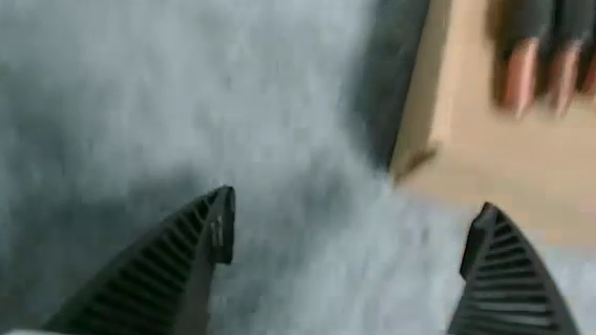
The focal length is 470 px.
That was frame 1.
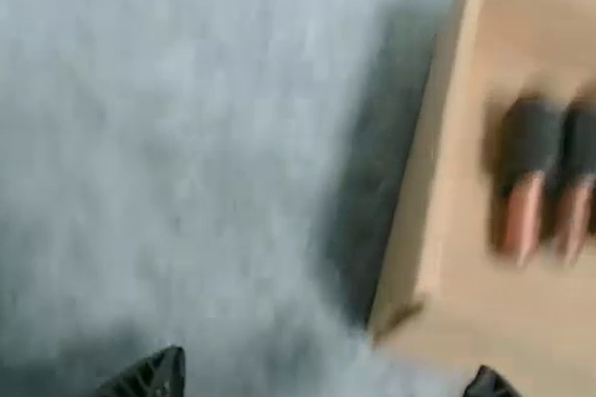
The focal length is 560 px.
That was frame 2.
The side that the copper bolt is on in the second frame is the right.
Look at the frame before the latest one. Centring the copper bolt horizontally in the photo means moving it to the left.
